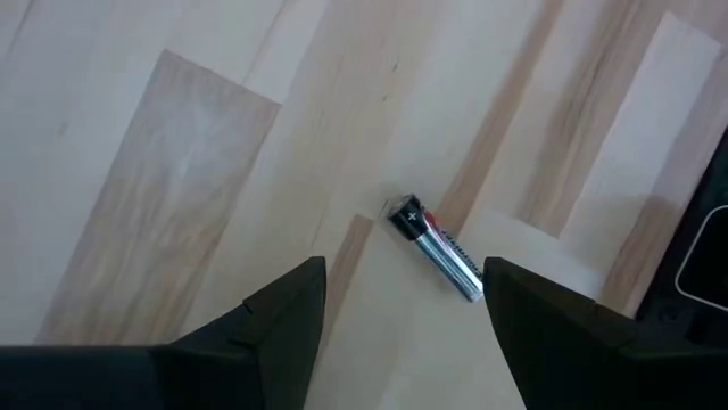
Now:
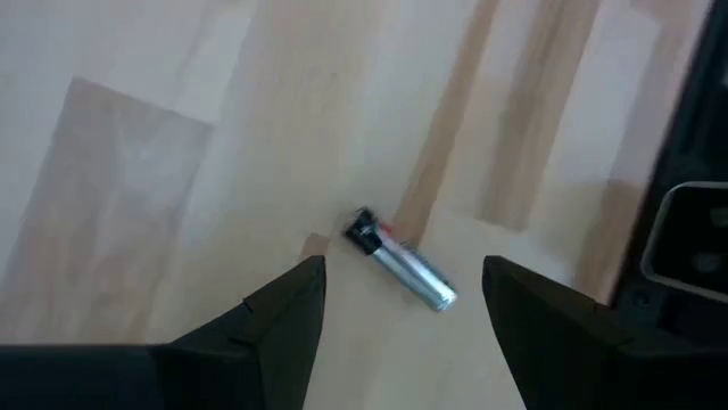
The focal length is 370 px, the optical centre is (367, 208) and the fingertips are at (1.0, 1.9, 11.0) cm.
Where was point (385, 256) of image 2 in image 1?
[426, 243]
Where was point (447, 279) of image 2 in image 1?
[480, 272]
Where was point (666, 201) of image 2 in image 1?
[706, 221]
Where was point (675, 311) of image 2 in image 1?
[701, 330]
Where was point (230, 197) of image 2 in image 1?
[287, 174]
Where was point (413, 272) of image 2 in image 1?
[451, 262]
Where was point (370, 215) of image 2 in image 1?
[417, 203]
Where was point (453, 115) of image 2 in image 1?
[502, 119]
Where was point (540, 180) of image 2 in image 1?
[581, 190]
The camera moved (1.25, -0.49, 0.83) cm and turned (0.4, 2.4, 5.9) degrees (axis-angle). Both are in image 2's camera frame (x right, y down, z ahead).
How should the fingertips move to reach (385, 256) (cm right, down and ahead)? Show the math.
In image 1: (426, 243)
Lens distortion: small
With the camera's turn undone = (426, 243) rotated by (-0.4, -2.4, -5.9) degrees = (414, 240)
Disparity in x = 414 - 385 = 29 px
Pixels from centre = 414 - 367 = 47 px
Depth = (focal length * move right - pixels from centre * move ahead) / disparity = (370 * 1.25 - 47 * 0.83) / 29 = (462.5 - 39.01) / 29 = 423.49 / 29 = 14.6 cm
Right of the camera = (x - centre x) * depth / focal length = (385 - 367) * 14.6 / 370 = 0.7 cm
Down from the camera = (y - centre y) * depth / focal length = (256 - 208) * 14.6 / 370 = 1.9 cm
Offset = (right, down, depth) - fingertips = (0.7, 1.9, 14.6) - (1.0, 1.9, 11.0) = (-0.3, 0.0, 3.6) cm
Would the fingertips close on that exact spot? no
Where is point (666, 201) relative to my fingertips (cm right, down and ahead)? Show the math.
In image 1: (706, 221)
Lens distortion: small, but there's too little parallax to triangulate reliably
Depth: about 16.4 cm
Right of the camera = (x - centre x) * depth / focal length = (666 - 367) * 16.4 / 370 = 13.3 cm
Down from the camera = (y - centre y) * depth / focal length = (201 - 208) * 16.4 / 370 = -0.3 cm
Offset = (right, down, depth) - fingertips = (13.3, -0.3, 16.4) - (1.0, 1.9, 11.0) = (12.3, -2.2, 5.4) cm
Would the fingertips close on that exact spot? no
